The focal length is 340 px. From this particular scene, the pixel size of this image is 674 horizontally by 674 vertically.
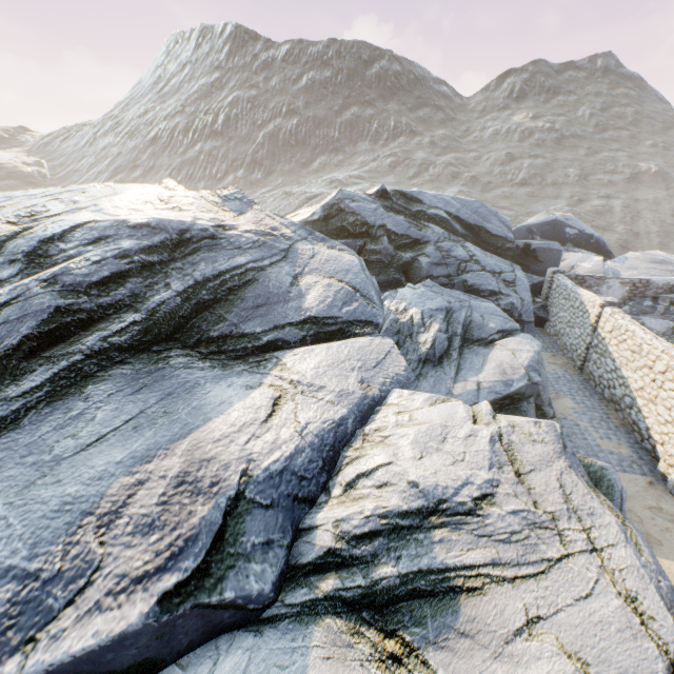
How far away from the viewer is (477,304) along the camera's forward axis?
1380cm

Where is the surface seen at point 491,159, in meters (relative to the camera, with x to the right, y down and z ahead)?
(30.44, -35.02, 66.50)

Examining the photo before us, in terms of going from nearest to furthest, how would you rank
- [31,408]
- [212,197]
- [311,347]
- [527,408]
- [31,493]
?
[31,493] → [31,408] → [311,347] → [527,408] → [212,197]

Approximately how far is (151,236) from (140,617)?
8.99 meters

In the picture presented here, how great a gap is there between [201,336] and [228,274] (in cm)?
229

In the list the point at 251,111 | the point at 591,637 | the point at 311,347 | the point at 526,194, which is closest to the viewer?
the point at 591,637

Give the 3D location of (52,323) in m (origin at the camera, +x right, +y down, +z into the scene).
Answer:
(-5.96, -0.28, 7.05)

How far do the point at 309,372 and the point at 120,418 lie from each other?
12.5ft

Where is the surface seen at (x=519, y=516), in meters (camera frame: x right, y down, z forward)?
(2.50, 2.45, 4.61)

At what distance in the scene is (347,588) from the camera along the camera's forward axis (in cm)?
443

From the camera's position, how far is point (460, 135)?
79.2 m

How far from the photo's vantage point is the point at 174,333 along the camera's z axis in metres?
8.67

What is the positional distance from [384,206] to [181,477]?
708 inches

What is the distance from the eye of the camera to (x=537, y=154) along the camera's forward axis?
6725 cm

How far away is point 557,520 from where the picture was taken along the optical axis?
452cm

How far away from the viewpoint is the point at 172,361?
25.6 feet

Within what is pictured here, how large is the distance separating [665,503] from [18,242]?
17359mm

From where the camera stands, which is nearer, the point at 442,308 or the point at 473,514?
the point at 473,514

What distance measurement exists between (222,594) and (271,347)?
5756 mm

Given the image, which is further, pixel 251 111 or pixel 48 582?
pixel 251 111

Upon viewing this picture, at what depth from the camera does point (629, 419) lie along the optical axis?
11.2m

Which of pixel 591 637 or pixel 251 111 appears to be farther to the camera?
pixel 251 111

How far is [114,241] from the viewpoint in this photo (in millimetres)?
9188
